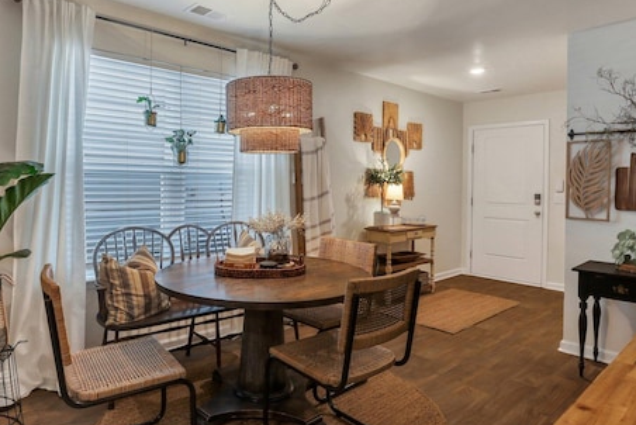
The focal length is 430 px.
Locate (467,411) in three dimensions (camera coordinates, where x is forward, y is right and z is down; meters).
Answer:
(2.62, 0.82, 1.10)

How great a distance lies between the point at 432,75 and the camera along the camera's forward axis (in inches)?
192

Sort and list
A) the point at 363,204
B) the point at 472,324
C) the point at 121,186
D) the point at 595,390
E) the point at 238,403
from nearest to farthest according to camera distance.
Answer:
the point at 595,390 → the point at 238,403 → the point at 121,186 → the point at 472,324 → the point at 363,204

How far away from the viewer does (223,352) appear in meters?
3.30

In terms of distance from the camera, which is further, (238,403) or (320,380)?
(238,403)

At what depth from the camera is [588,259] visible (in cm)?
356

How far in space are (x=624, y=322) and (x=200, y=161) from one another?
3.34m

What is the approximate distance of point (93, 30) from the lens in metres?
2.71

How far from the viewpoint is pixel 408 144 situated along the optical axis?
18.2 ft

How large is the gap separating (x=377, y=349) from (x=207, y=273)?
3.26ft

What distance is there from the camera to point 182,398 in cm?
258

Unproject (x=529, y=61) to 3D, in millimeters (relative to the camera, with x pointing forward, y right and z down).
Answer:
(4342, 2019, -1471)

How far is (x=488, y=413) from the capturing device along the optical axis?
2.62 m

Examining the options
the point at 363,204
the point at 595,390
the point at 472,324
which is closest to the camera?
the point at 595,390

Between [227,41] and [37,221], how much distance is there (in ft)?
6.70

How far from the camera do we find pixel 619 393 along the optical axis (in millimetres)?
1127

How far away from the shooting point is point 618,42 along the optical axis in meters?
3.32

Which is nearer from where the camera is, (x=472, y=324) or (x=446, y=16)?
(x=446, y=16)

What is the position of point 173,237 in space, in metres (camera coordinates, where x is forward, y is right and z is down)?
(3.27, -1.12, 0.19)

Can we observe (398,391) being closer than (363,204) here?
Yes

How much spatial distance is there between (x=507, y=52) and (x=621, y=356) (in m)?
3.40

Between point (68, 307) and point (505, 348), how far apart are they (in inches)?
126

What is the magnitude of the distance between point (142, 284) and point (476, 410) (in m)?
2.03
